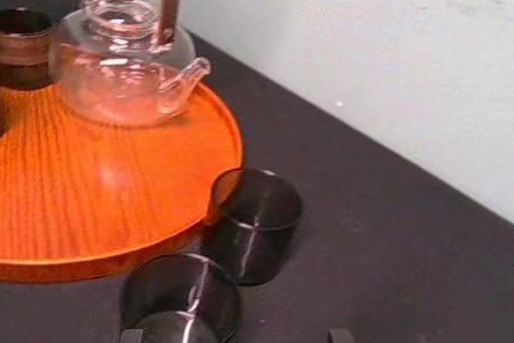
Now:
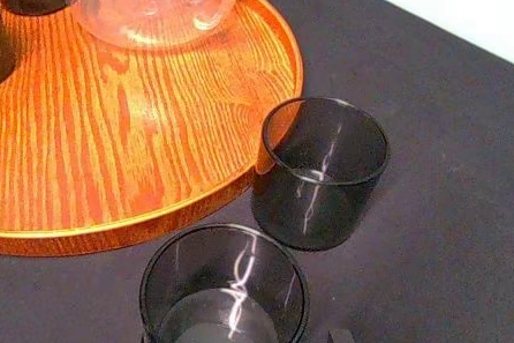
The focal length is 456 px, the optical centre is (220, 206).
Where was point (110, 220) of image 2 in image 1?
[87, 253]
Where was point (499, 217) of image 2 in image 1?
[386, 266]
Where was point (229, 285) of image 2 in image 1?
[184, 309]
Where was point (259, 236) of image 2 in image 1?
[212, 264]
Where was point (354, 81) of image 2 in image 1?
[282, 160]
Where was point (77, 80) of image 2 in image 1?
[59, 144]
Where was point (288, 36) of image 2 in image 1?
[232, 123]
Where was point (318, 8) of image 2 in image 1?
[256, 102]
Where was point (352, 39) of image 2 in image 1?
[281, 128]
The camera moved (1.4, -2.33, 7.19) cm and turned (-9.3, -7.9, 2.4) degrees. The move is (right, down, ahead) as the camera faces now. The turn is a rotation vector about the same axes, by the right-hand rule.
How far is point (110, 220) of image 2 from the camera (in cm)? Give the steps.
Same point in image 1: (87, 253)
Lens distortion: small
Without the rotation = (87, 253) rotated by (9.3, 7.9, -2.4) degrees = (154, 182)
Disparity in x = 154 - 110 = 44 px
Pixels from centre = 154 - 220 = -66 px
Depth = (focal length * move right - pixels from centre * move ahead) / disparity = (456 * 1.4 - (-66) * 7.19) / 44 = (638.4 - (-474.54)) / 44 = 1112.94 / 44 = 25.3 cm
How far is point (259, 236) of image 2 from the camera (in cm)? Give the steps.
Same point in image 1: (212, 264)
Lens distortion: small
Without the rotation = (212, 264) rotated by (9.3, 7.9, -2.4) degrees = (276, 189)
Disparity in y = 189 - 236 = -47 px
Pixels from centre = 189 - 206 = -17 px
Depth = (focal length * move down - pixels from centre * move ahead) / disparity = (456 * (-2.33) - (-17) * 7.19) / (-47) = (-1062.48 - (-122.23)) / (-47) = -940.25 / (-47) = 20.0 cm
